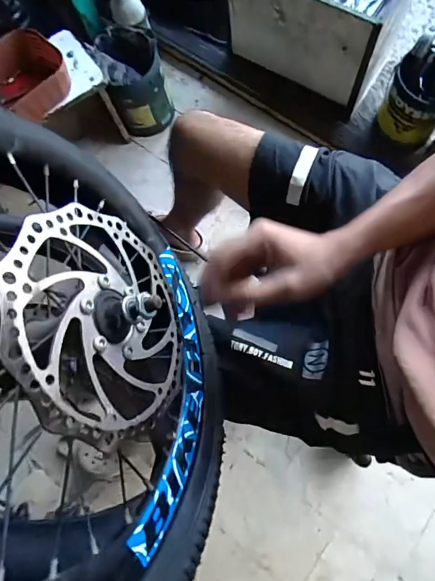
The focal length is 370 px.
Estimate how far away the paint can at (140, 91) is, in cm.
100.2
